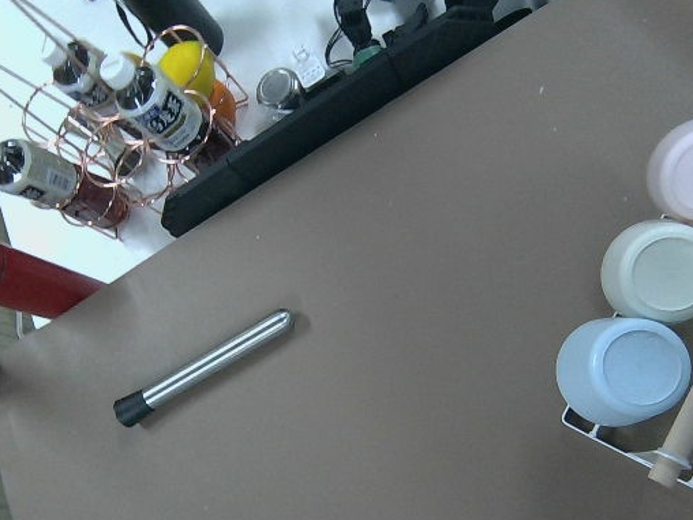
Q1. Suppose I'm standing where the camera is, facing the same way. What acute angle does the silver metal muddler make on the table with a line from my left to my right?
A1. about 26 degrees

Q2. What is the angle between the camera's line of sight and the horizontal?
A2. about 65 degrees

